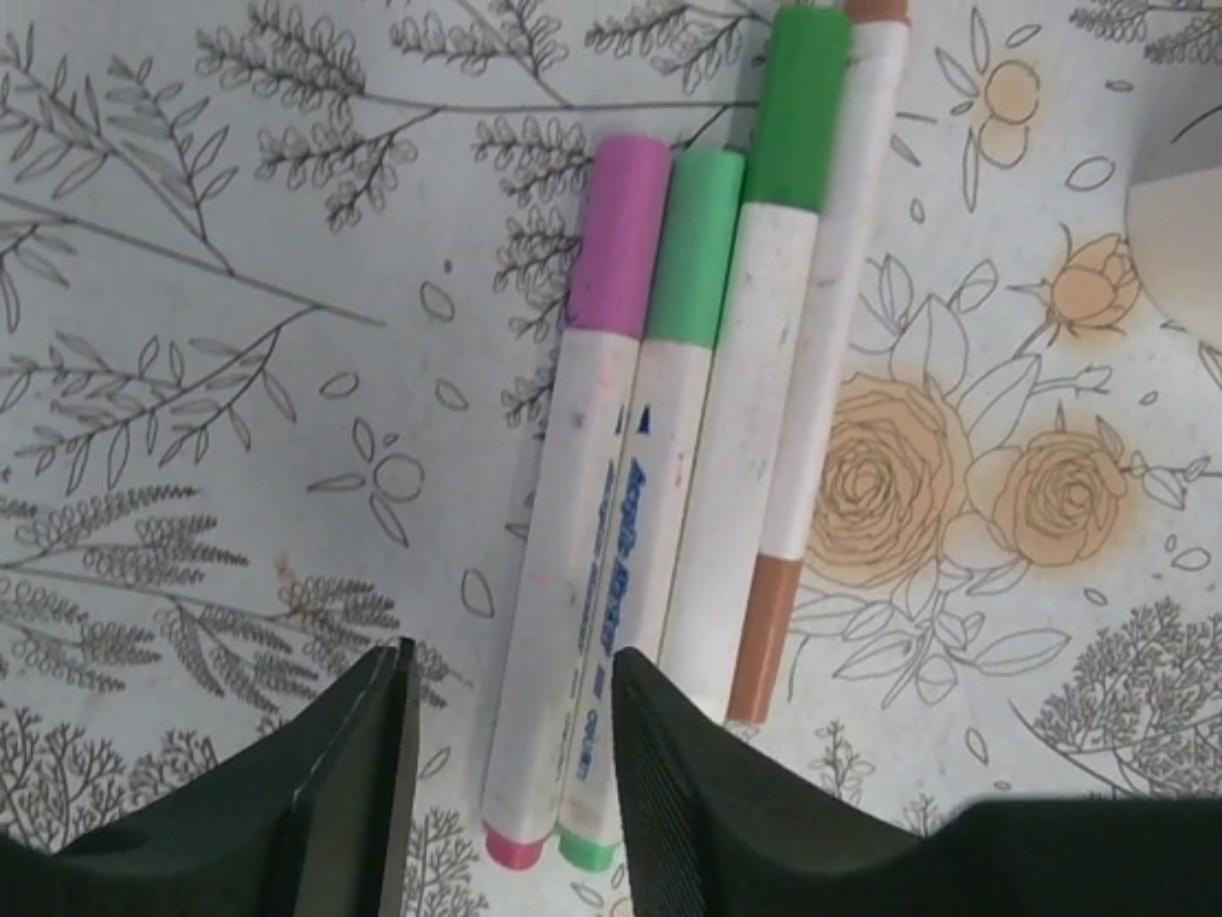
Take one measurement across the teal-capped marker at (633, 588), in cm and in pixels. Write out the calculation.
True size ≈ 12.2 cm
Opposite edges: (582, 869), (714, 149)
Size in pixels = sqrt((714 - 582)^2 + (869 - 149)^2) = 732 px
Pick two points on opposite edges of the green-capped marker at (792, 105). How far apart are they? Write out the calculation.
True size ≈ 1.2 cm
Opposite edges: (761, 100), (837, 113)
Size in pixels = sqrt((837 - 761)^2 + (113 - 100)^2) = 77 px
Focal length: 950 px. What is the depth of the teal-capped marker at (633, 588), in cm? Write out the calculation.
Distance = focal length * true size / size in pixels = 950 * 12.2 / 732 = 15.8 cm
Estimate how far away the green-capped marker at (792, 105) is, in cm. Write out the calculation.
Distance = focal length * true size / size in pixels = 950 * 1.2 / 77 = 14.8 cm
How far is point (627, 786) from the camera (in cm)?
12.3
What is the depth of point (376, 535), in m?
0.159
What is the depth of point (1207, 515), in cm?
18.6
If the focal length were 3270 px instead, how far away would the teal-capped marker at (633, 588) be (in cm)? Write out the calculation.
Distance = focal length * true size / size in pixels = 3270 * 12.2 / 732 = 54.5 cm
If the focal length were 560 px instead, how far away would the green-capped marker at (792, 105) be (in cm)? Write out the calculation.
Distance = focal length * true size / size in pixels = 560 * 1.2 / 77 = 8.7 cm
